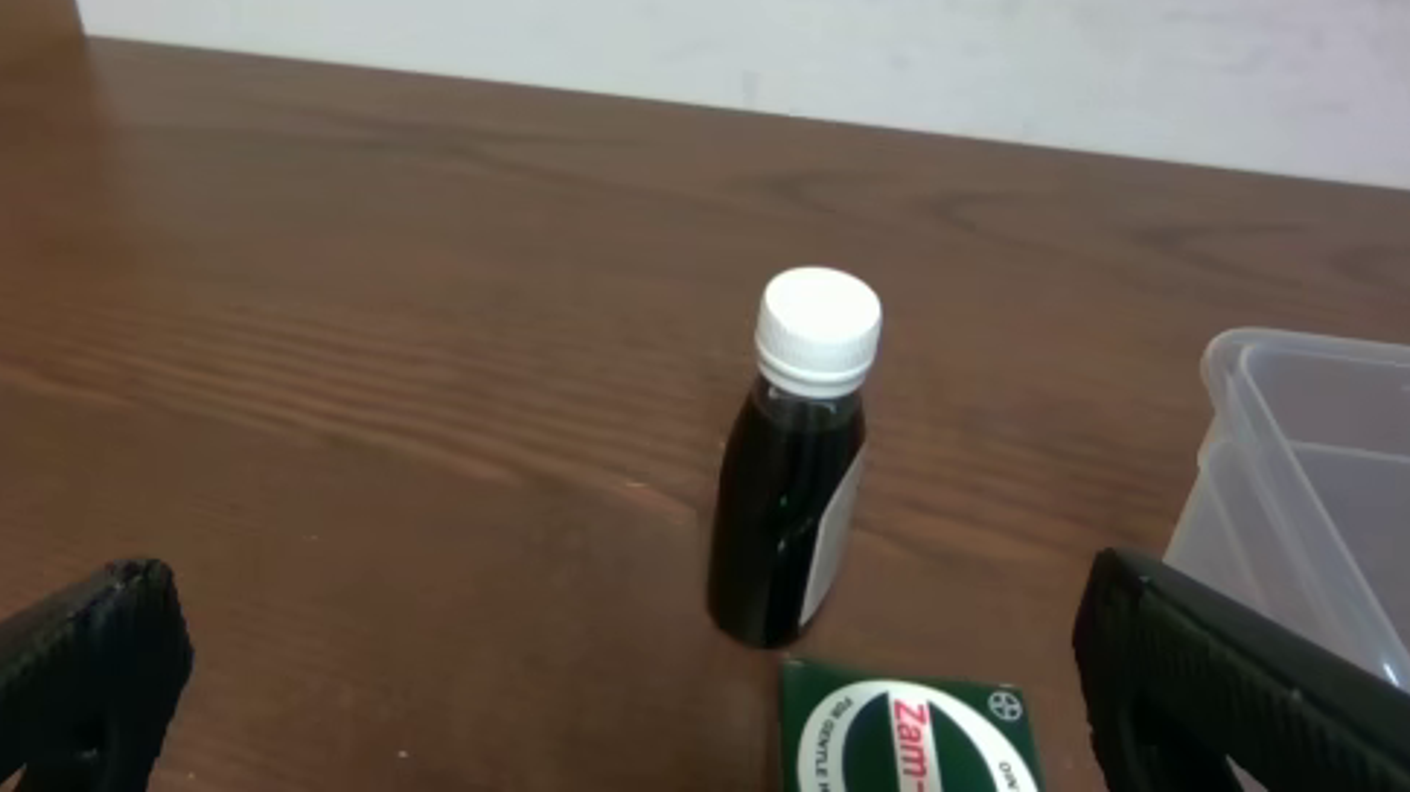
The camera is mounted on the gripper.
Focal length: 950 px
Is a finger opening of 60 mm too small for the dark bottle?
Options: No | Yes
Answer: No
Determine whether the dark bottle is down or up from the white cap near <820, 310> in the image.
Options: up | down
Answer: down
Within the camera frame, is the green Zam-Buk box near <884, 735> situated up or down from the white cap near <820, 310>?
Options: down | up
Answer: down
